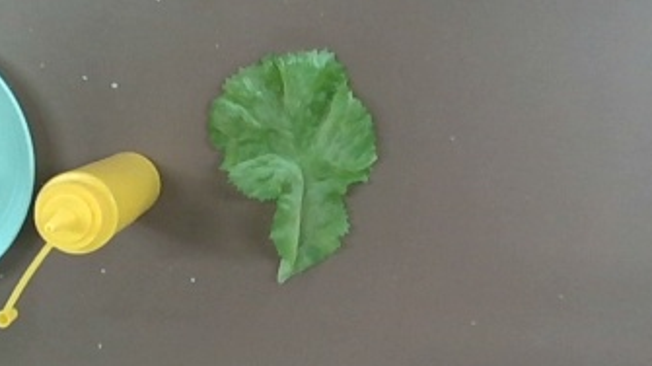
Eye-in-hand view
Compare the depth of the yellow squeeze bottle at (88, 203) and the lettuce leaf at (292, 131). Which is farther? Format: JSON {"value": "lettuce leaf"}
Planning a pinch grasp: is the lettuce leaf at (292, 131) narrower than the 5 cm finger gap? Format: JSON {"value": false}
